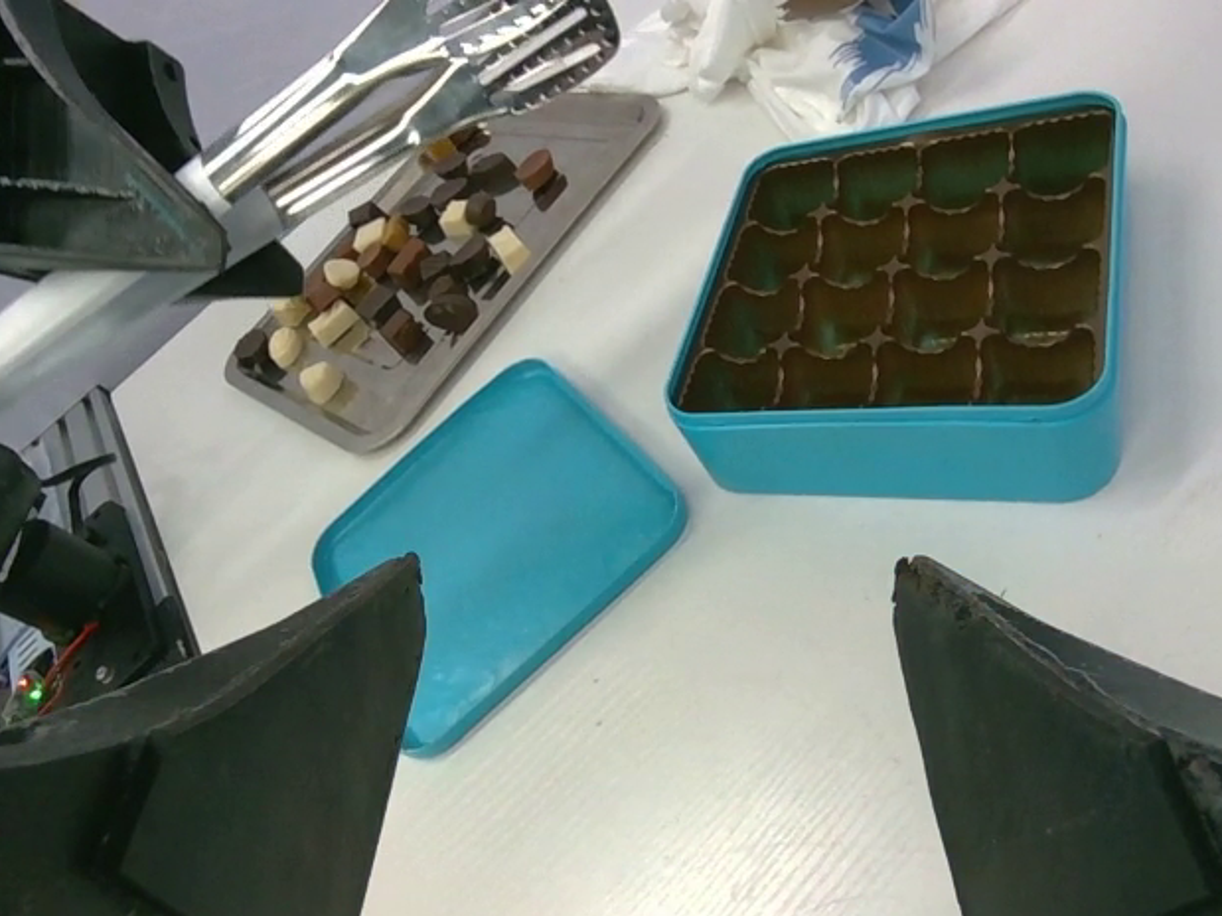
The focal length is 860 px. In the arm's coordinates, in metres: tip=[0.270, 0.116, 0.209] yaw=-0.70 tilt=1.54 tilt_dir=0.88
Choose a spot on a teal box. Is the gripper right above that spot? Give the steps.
Teal box: pixel (905, 340)
Going straight down, the gripper lands at: (889, 847)
Offset right in the image ≈ 0.046 m
Offset up in the image ≈ 0.197 m
Image right, in the arm's axes = (cos(yaw), sin(yaw)) = (cos(-0.70), sin(-0.70)) = (0.765, -0.644)
Image up, in the arm's axes = (-sin(yaw), cos(yaw)) = (0.644, 0.765)
Move = offset right × image right + offset up × image up = 0.046 × (0.765, -0.644) + 0.197 × (0.644, 0.765) = (0.162, 0.121) m
New position = tip + move = (0.270, 0.116) + (0.162, 0.121) = (0.432, 0.237) m
Distance to move = √(0.162² + 0.121²) = 0.202 m
Lined up (within 0.02 m)? 0.202 ≥ 0.02, so no
